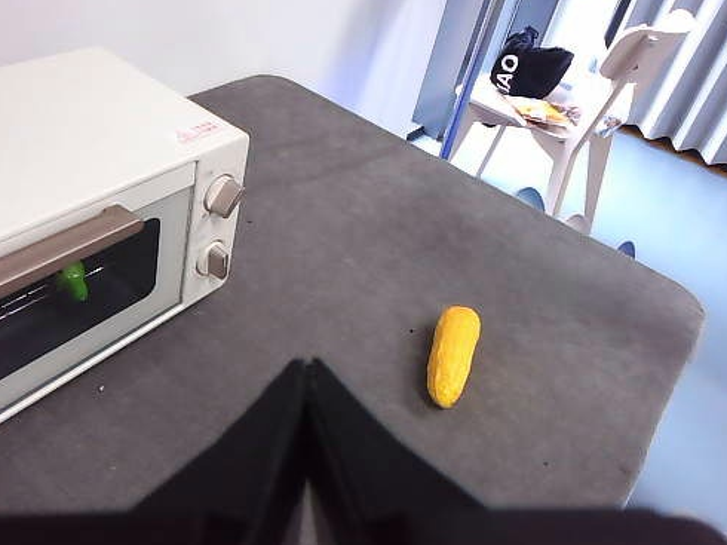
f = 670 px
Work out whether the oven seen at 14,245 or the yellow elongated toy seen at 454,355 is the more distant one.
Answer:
yellow elongated toy
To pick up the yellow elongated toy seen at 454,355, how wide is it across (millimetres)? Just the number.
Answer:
43
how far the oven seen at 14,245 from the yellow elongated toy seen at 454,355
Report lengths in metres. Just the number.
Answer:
0.420
